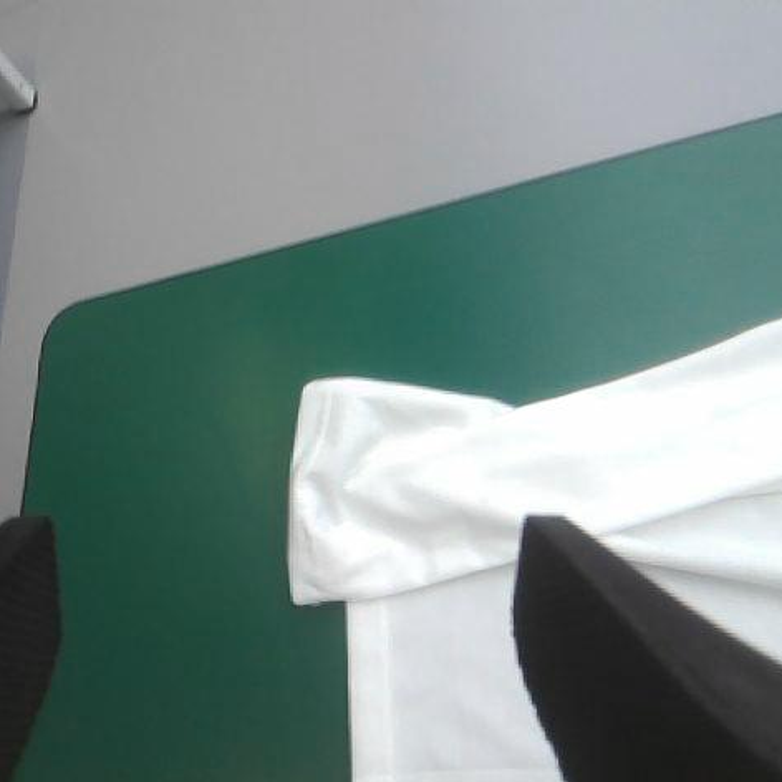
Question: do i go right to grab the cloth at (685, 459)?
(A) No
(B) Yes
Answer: B

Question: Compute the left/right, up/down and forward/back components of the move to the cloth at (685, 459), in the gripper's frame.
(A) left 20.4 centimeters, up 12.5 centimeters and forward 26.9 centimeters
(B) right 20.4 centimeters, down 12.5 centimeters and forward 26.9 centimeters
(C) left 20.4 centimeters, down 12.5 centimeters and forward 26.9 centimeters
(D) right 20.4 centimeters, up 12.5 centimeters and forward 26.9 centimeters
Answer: B

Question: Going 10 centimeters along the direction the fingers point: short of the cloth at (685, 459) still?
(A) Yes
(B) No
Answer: A

